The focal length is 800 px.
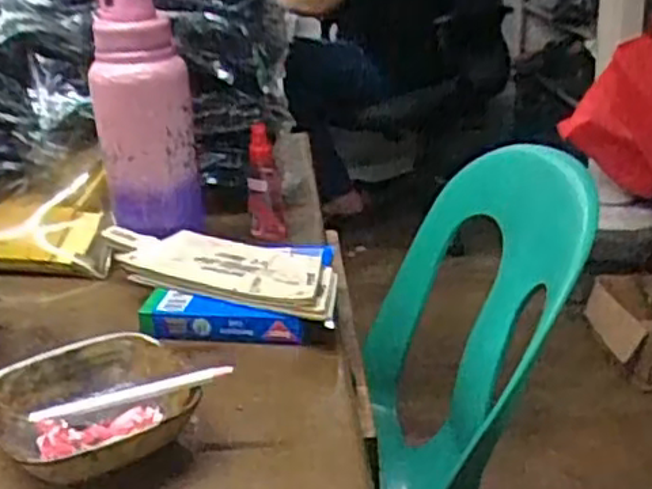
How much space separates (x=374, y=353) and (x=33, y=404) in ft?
1.907

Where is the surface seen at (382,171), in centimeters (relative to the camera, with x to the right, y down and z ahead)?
(19.2, -24.6, 275.1)

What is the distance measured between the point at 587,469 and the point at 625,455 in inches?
4.30

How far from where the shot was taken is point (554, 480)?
1567 mm

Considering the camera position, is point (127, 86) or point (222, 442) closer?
point (222, 442)

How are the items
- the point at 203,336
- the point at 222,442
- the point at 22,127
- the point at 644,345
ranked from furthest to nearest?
the point at 644,345
the point at 22,127
the point at 203,336
the point at 222,442

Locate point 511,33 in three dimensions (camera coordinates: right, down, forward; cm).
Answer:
(60.0, -68.1, 265.1)

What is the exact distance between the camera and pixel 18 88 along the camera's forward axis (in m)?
0.892

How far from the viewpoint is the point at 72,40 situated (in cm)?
80.2

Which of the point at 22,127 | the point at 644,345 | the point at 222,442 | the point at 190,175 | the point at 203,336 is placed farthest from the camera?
the point at 644,345

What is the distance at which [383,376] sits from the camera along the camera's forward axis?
41.62 inches

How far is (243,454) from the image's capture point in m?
0.513

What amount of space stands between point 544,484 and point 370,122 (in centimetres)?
131.8

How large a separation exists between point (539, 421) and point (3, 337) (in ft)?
4.237

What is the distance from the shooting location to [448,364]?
189.4 centimetres

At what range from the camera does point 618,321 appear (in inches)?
73.99

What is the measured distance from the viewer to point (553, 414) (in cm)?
176.9

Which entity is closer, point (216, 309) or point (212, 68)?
point (216, 309)

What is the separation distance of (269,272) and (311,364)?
98mm

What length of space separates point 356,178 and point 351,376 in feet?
6.911

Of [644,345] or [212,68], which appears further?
[644,345]

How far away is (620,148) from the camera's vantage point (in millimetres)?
1804

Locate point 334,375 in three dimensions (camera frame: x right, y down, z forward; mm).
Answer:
(7, 102, 613)
